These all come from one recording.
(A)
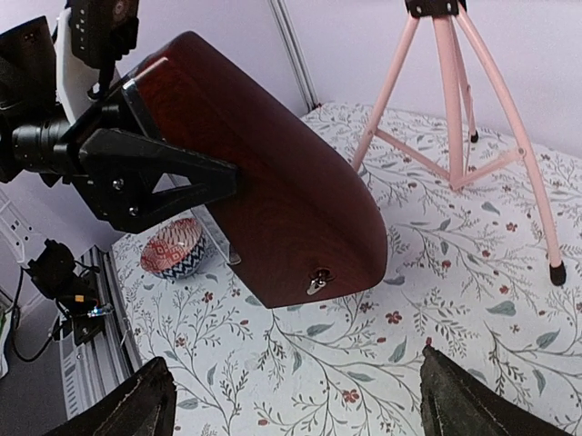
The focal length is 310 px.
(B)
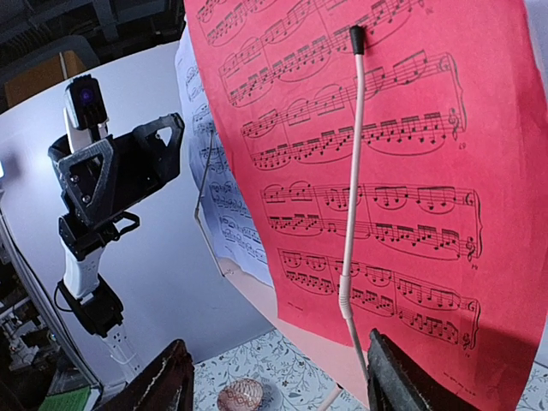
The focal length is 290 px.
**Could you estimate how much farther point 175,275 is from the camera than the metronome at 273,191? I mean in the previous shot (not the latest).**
261 millimetres

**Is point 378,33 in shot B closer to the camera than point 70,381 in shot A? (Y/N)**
Y

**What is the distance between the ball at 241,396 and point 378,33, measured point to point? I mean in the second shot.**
763 millimetres

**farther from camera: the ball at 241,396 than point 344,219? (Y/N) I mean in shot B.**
Y

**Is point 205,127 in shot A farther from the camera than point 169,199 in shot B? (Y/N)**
N

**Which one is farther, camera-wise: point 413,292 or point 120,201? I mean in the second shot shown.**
point 120,201

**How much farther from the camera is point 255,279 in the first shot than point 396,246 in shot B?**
89 millimetres

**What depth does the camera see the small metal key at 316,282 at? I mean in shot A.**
212 millimetres

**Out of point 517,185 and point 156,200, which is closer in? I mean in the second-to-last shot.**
point 156,200

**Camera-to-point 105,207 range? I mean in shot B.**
210 millimetres

